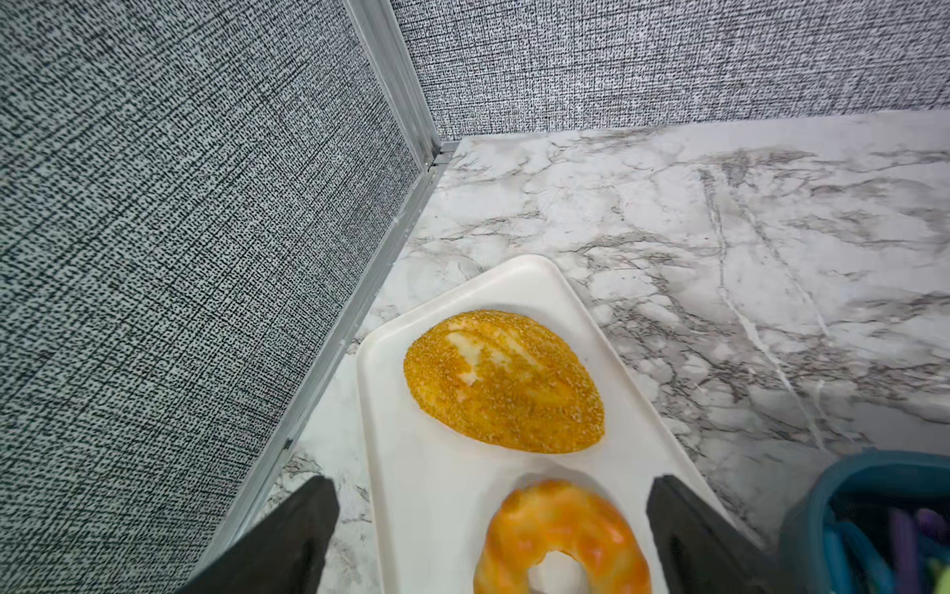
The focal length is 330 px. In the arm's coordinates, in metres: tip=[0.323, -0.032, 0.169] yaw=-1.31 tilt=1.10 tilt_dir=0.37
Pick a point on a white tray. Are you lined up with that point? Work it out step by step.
White tray: pixel (443, 479)
Spot straight below the gripper: (534, 526)
Error right in the image ~ -0.070 m
Error up in the image ~ 0.032 m
Image right, in the arm's axes = (cos(yaw), sin(yaw)) = (cos(-1.31), sin(-1.31)) = (0.258, -0.966)
Image up, in the arm's axes = (-sin(yaw), cos(yaw)) = (0.966, 0.258)
Move = error right * image right + error up * image up = -0.070 * (0.258, -0.966) + 0.032 * (0.966, 0.258) = (0.013, 0.076) m
New position = tip + move = (0.323, -0.032) + (0.013, 0.076) = (0.336, 0.044) m
Distance to move = sqrt(0.013**2 + 0.076**2) = 0.077 m
Lined up (within 0.02 m)? 0.077 >= 0.02, so no
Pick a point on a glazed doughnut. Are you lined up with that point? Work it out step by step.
Glazed doughnut: pixel (552, 516)
Spot straight below the gripper: (534, 526)
Error right in the image ~ 0.012 m
Error up in the image ~ 0.005 m
Image right, in the arm's axes = (cos(yaw), sin(yaw)) = (cos(-1.31), sin(-1.31)) = (0.258, -0.966)
Image up, in the arm's axes = (-sin(yaw), cos(yaw)) = (0.966, 0.258)
Move = error right * image right + error up * image up = 0.012 * (0.258, -0.966) + 0.005 * (0.966, 0.258) = (0.008, -0.010) m
New position = tip + move = (0.323, -0.032) + (0.008, -0.010) = (0.331, -0.042) m
Distance to move = sqrt(0.008**2 + (-0.010)**2) = 0.013 m
Lined up (within 0.02 m)? 0.013 < 0.02, so yes
